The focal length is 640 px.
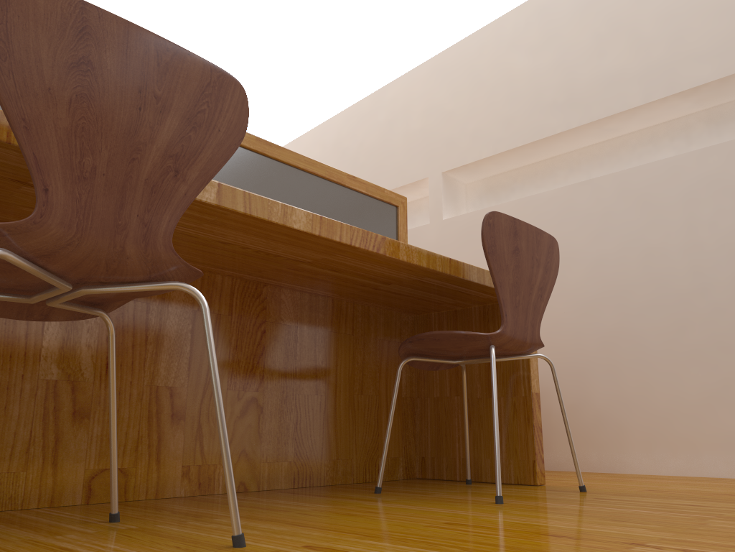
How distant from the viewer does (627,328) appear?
8.25ft

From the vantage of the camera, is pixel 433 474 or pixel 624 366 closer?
pixel 433 474

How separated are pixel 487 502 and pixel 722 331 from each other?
1.36 meters

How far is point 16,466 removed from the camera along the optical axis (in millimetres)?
1273

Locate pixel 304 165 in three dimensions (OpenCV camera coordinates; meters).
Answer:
(-0.20, -0.36, 2.06)

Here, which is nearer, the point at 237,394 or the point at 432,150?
the point at 237,394

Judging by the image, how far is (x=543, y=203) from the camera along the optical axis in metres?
2.87

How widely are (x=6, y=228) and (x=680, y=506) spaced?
1343 millimetres

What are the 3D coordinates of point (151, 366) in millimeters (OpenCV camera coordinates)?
(-515, 216, 1515)

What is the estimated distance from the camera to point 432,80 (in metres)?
3.48

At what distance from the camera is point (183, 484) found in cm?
153

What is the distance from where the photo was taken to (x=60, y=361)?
1.37m

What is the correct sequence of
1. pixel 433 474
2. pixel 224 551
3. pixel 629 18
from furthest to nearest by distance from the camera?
1. pixel 629 18
2. pixel 433 474
3. pixel 224 551

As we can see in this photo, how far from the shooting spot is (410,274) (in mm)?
1687

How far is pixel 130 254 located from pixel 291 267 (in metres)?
0.78

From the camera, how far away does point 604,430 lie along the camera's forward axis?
8.22ft

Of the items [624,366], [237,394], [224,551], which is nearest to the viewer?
[224,551]

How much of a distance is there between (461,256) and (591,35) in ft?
3.78

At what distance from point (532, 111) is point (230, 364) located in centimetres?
201

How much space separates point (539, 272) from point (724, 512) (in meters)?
0.70

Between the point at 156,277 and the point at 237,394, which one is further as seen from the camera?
the point at 237,394

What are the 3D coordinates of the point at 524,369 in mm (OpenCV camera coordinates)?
(478, 284, 1942)

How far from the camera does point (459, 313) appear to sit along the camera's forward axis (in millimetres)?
2146
